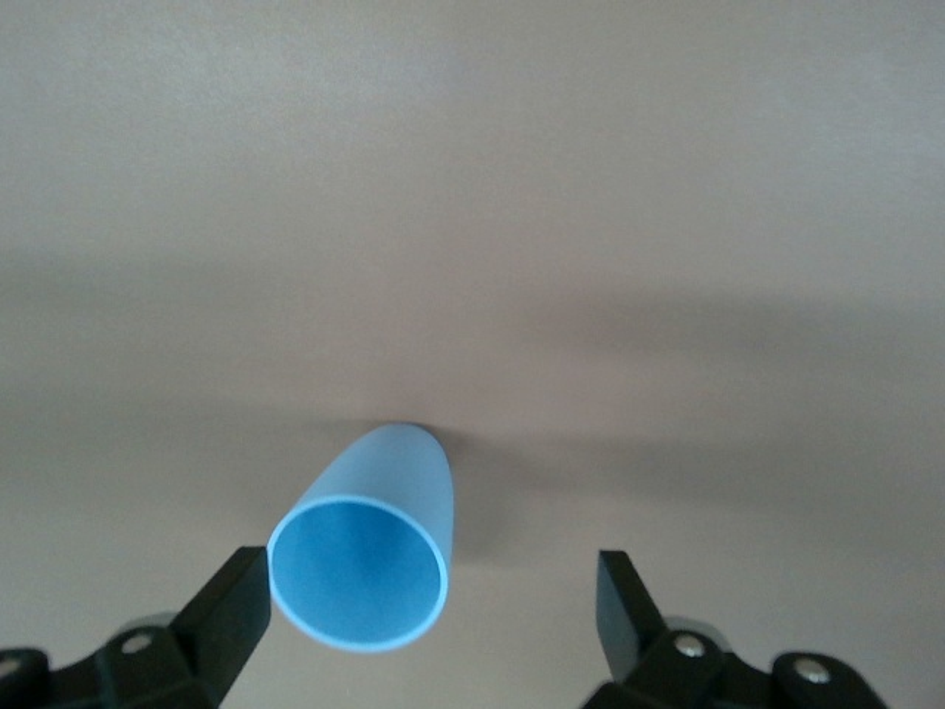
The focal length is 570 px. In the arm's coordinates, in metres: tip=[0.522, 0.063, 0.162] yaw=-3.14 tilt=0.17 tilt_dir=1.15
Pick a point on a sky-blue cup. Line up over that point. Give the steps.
Sky-blue cup: at (366, 539)
Going straight down, the gripper lands at: (474, 386)
Error right in the image ≈ -0.056 m
Error up in the image ≈ -0.075 m
Image right, in the arm's axes = (cos(yaw), sin(yaw)) = (cos(-3.14), sin(-3.14)) = (-1.000, -0.002)
Image up, in the arm's axes = (-sin(yaw), cos(yaw)) = (0.002, -1.000)
Move = error right × image right + error up × image up = -0.056 × (-1.000, -0.002) + (-0.075) × (0.002, -1.000) = (0.056, 0.075) m
New position = tip + move = (0.522, 0.063) + (0.056, 0.075) = (0.578, 0.138) m
Length of the move = √(0.056² + 0.075²) = 0.094 m
Lined up to begin with (within 0.02 m)? 0.094 ≥ 0.02, so no
